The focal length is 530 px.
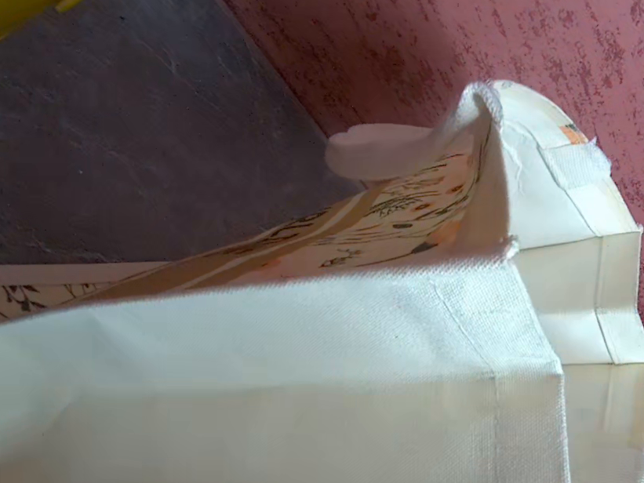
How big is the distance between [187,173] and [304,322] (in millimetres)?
300

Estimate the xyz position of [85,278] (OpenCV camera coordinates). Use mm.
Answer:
(-140, 24, 382)

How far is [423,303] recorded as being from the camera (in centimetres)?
15.7

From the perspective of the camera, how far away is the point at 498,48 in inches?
19.44

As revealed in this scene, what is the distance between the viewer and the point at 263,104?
0.547m

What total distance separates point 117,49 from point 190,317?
0.291m

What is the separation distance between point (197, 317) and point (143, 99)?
11.00 inches

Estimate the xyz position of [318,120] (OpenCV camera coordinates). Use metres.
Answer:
(0.004, -0.128, 0.635)

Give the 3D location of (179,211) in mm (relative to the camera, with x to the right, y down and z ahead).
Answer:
(-100, -19, 446)

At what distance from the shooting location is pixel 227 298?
194 mm

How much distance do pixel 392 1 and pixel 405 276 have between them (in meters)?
0.410

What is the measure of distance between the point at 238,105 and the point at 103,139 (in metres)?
0.138

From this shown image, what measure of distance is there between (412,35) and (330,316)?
0.409m

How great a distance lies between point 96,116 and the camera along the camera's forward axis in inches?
16.30

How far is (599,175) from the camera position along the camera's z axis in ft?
0.974

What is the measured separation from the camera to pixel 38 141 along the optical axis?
383mm

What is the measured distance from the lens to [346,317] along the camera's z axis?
17.5cm

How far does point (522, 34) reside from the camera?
476 millimetres
